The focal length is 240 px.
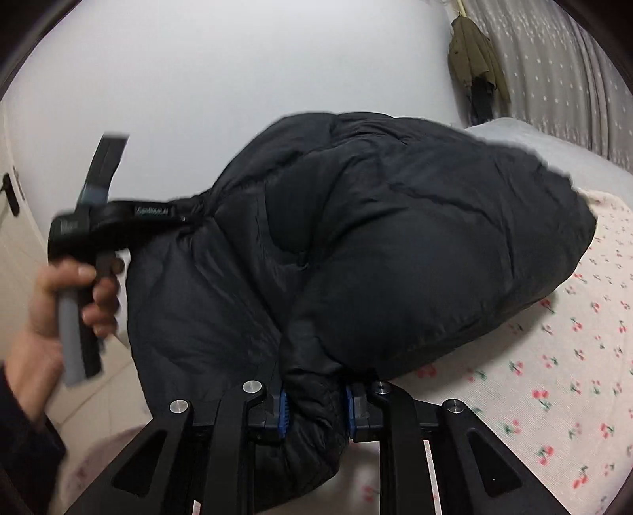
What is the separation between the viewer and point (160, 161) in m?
0.713

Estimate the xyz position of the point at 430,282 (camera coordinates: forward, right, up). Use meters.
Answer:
(0.069, 0.035, -0.001)

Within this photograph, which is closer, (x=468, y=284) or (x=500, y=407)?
(x=468, y=284)

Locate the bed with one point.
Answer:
(554, 357)

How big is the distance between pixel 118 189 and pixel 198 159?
0.358m

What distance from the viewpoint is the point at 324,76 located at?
0.843 m

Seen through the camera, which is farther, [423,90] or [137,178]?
[423,90]

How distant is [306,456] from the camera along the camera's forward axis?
0.065 metres

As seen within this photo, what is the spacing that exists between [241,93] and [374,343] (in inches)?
41.76

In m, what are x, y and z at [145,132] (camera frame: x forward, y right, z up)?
(0.623, -0.654, 0.552)

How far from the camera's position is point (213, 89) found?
671 mm

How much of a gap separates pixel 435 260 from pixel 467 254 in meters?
0.015

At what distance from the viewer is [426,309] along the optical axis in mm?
67

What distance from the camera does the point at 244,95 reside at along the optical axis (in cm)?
74.6

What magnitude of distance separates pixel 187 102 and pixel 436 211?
102.4 cm

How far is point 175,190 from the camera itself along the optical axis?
0.804 m

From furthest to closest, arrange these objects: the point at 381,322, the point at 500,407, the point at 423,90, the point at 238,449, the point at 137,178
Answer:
the point at 423,90 → the point at 137,178 → the point at 500,407 → the point at 381,322 → the point at 238,449

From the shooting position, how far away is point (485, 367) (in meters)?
0.116
